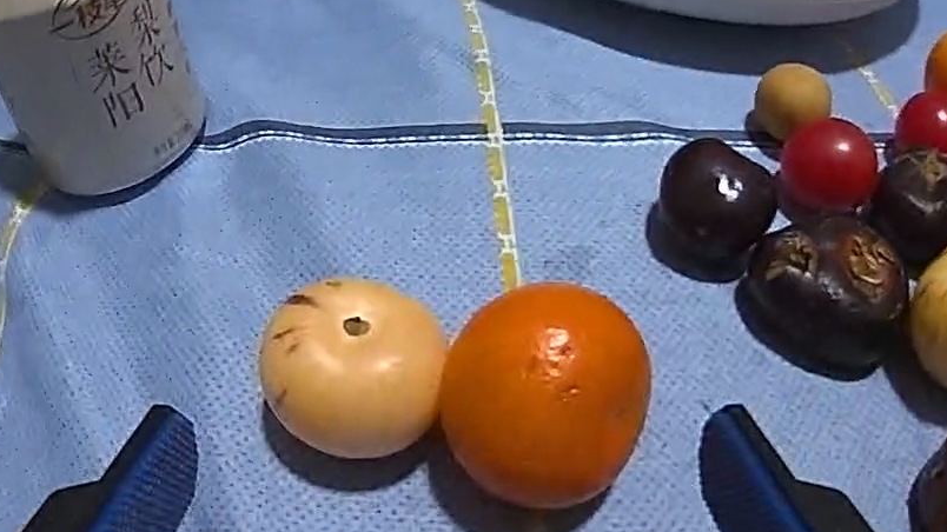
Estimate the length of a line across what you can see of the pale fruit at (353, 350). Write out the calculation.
Actual size: about 3.9 cm
Edges: (336, 457), (365, 279)
Apparent size = sqrt((365 - 336)^2 + (457 - 279)^2) = 180 px
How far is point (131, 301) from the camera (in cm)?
19.1
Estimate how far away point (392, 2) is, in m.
0.29
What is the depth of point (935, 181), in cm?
17.9
